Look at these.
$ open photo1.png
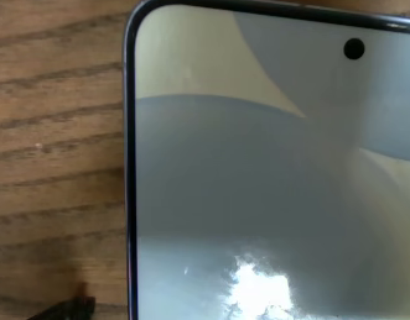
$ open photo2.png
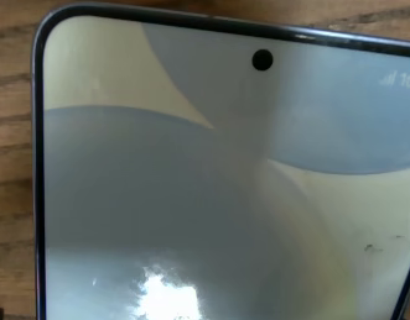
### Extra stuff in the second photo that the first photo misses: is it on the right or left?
right

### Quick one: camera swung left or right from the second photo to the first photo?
left

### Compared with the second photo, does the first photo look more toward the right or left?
left

